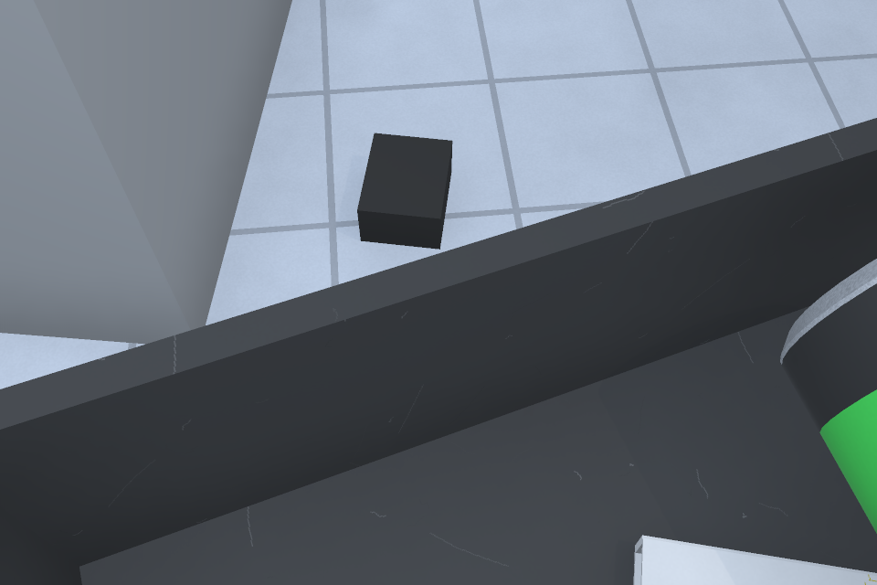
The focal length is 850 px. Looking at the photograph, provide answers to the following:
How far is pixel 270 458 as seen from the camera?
0.632 feet

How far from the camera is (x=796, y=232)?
19.9 cm

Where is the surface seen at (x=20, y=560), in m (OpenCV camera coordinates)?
(-0.082, 0.053, 0.166)

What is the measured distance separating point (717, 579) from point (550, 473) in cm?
4.6

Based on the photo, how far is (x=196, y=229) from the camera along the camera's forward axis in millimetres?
228

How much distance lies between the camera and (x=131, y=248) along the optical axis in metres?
0.20

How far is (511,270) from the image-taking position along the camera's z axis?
16.4 centimetres

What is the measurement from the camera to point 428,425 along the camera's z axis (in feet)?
0.69

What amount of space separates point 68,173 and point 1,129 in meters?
0.01

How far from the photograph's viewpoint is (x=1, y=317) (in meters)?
0.23

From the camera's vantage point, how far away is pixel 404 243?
0.26m

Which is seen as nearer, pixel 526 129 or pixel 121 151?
pixel 121 151

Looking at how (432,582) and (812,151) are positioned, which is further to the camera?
(432,582)

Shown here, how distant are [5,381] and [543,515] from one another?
0.15 m

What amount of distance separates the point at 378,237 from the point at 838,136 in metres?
0.13

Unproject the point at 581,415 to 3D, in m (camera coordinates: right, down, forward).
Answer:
(0.038, 0.033, 0.224)

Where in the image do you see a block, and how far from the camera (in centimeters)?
[406, 191], 24.9 centimeters

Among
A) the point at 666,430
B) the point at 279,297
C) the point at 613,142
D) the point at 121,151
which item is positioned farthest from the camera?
the point at 613,142
